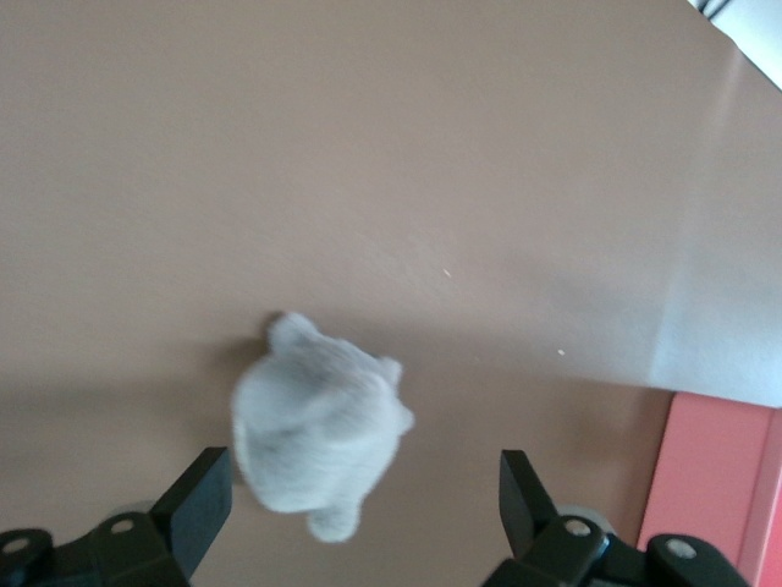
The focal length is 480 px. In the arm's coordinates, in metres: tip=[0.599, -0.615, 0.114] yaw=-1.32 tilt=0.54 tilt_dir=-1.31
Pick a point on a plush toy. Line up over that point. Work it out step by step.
Plush toy: at (321, 418)
Spot straight below the gripper: (324, 443)
Error right in the image: about 0.000 m
Error up in the image: about 0.009 m
Image right, in the arm's axes = (cos(yaw), sin(yaw)) = (cos(-1.32), sin(-1.32)) = (0.248, -0.969)
Image up, in the arm's axes = (-sin(yaw), cos(yaw)) = (0.969, 0.248)
Move = error right * image right + error up * image up = 0.000 * (0.248, -0.969) + 0.009 * (0.969, 0.248) = (0.009, 0.002) m
New position = tip + move = (0.599, -0.615) + (0.009, 0.002) = (0.608, -0.613) m
Distance to move = sqrt(0.009^2 + 0.002^2) = 0.009 m
Lined up to begin with (within 0.02 m)? 0.009 < 0.02, so yes
